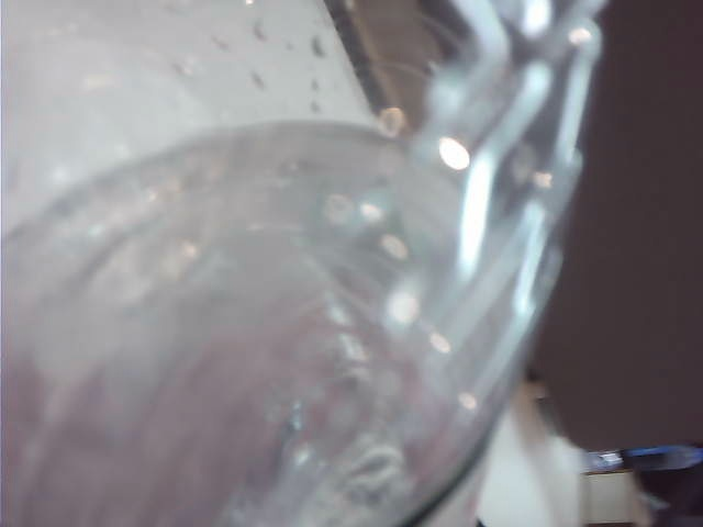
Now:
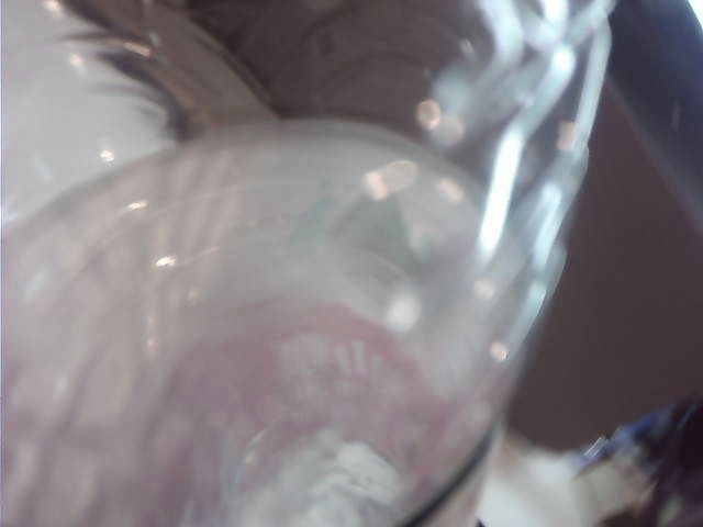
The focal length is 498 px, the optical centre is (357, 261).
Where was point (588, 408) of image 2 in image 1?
[634, 417]
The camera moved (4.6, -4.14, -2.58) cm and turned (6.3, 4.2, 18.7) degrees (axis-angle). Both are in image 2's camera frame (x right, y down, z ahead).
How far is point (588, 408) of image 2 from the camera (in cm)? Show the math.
Same point in image 1: (634, 417)
Lens distortion: small
Without the rotation = (634, 417) rotated by (-6.3, -4.2, -18.7) degrees = (639, 379)
Shift in x = 639 - 588 = 51 px
Pixels from centre = 639 - 357 = 282 px
Depth = (focal length * move right - pixels from centre * move ahead) / shift = (498 * 4.6 - 282 * (-2.58)) / 51 = (2290.8 - (-727.56)) / 51 = 3018.36 / 51 = 59.2 cm
